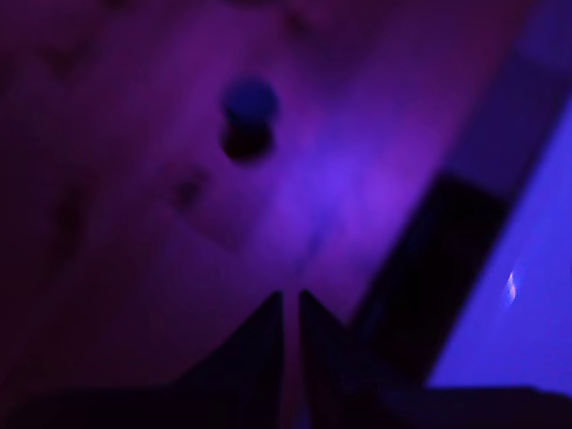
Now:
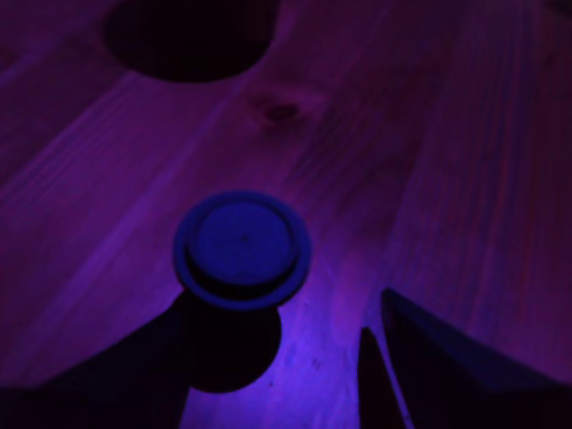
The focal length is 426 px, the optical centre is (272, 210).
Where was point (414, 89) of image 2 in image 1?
out of view
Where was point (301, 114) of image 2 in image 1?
[306, 18]
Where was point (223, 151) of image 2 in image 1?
[257, 44]
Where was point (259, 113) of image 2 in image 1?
[281, 17]
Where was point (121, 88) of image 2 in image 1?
[204, 0]
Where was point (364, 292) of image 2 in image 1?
[316, 124]
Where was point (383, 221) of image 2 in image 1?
[336, 88]
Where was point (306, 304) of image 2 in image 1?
[287, 128]
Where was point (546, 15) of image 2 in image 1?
out of view
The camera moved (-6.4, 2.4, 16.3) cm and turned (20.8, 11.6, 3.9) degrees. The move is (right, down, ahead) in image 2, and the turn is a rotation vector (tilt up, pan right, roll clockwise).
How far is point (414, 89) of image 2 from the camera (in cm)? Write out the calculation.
Match in image 1: out of view, so can't triangulate
Estimated depth ~ 21.5 cm
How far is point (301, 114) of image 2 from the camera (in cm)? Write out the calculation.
Match in image 1: (306, 18)
Lens distortion: small
Without the rotation = (306, 18) rotated by (-20.8, -11.6, -3.9) degrees = (212, 185)
Disparity in x = 212 - 301 = -89 px
Pixels from centre = 212 - 272 = -60 px
Depth = (focal length * move right - pixels from centre * move ahead) / disparity = (426 * (-6.4) - (-60) * 16.3) / (-89) = (-2726.4 - (-978)) / (-89) = -1748.4 / (-89) = 19.6 cm
